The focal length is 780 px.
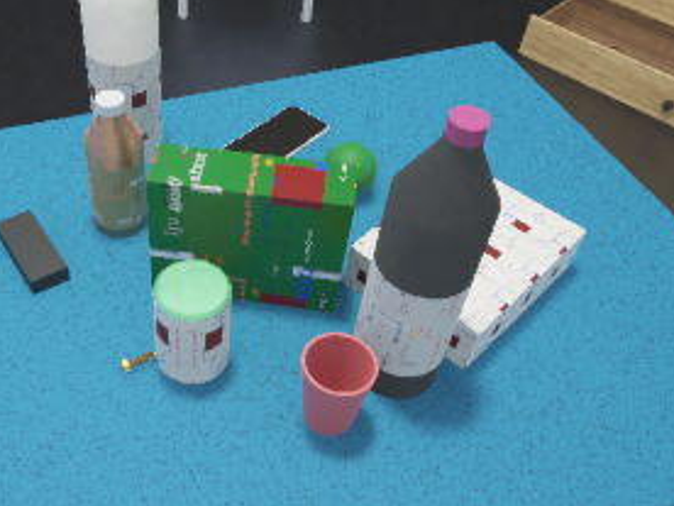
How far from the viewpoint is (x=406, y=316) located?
706 millimetres

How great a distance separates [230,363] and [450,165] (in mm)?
320

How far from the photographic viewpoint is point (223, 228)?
77.5 centimetres

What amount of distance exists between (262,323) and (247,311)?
2.2 centimetres

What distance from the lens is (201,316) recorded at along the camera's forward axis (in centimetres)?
69.7

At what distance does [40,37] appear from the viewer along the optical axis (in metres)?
2.21

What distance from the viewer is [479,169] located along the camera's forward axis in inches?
24.41

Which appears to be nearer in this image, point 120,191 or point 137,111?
point 120,191

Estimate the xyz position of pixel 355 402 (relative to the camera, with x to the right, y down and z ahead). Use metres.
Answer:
(0.015, 0.131, 0.708)

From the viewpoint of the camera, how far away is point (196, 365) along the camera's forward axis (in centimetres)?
74.6

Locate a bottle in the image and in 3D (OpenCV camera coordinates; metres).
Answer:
(123, 28), at (-0.233, -0.248, 0.831)

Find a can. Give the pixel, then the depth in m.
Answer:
[191, 321], 0.695 m

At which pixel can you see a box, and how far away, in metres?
(252, 221), 0.766 metres

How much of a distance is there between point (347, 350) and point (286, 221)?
0.14 meters

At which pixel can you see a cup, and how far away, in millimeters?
(335, 372), 766 millimeters

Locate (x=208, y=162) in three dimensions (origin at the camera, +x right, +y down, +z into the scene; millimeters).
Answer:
(-125, -89, 762)

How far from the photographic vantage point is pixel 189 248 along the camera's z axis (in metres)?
0.80

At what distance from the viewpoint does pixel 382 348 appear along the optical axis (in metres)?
0.75

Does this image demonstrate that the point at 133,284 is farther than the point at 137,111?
No

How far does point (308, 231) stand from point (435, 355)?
16.5cm
